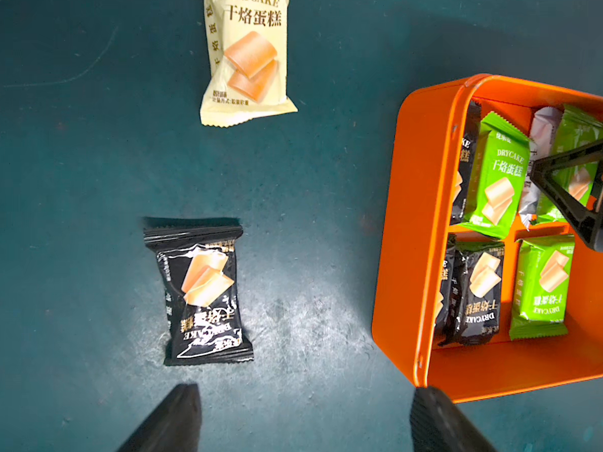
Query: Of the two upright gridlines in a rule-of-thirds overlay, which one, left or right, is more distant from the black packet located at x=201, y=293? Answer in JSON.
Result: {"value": "right"}
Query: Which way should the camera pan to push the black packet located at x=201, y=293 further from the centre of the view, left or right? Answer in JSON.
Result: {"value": "right"}
